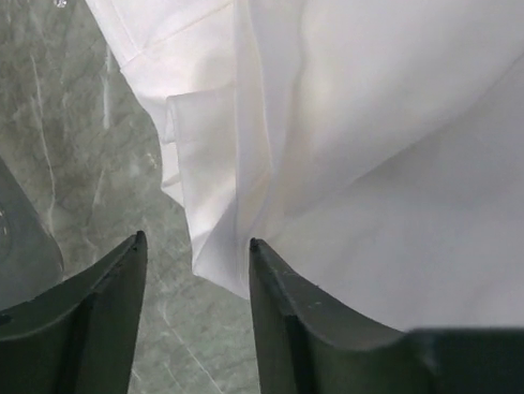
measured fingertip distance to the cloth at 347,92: 3.3in
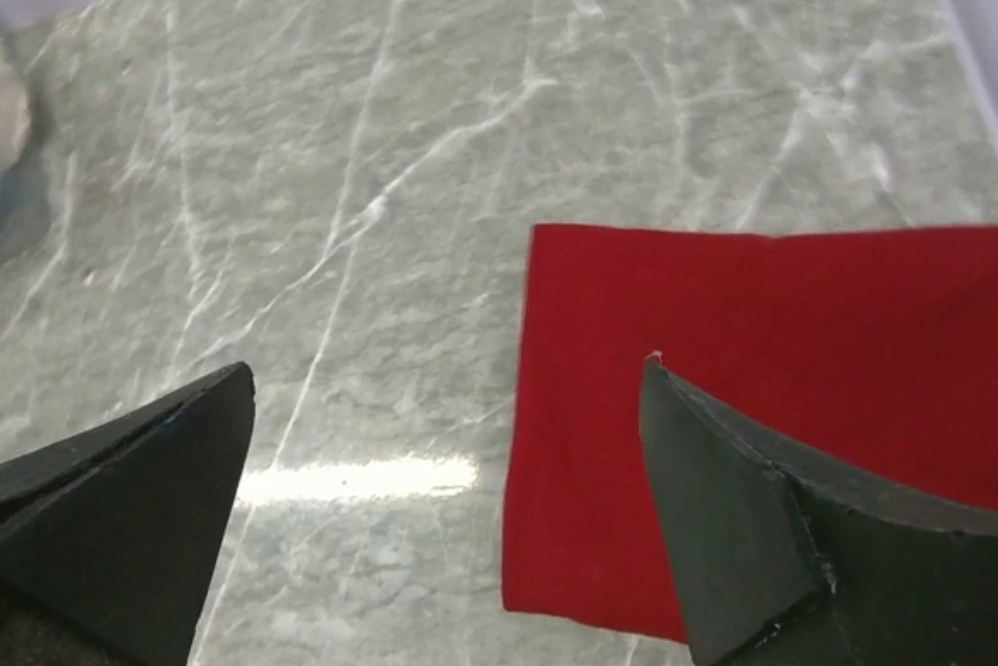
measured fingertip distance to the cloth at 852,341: 10.9in
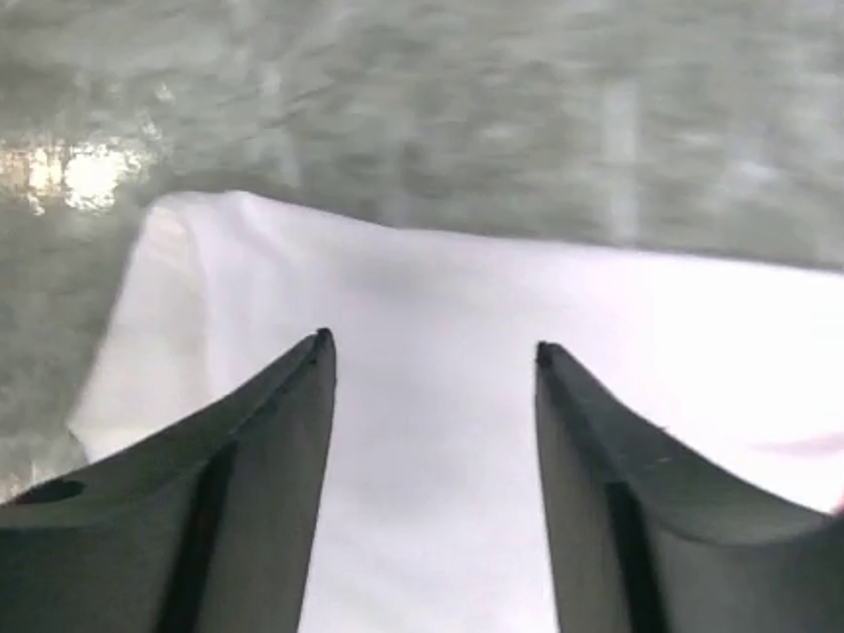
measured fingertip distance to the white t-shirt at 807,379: 9.4in
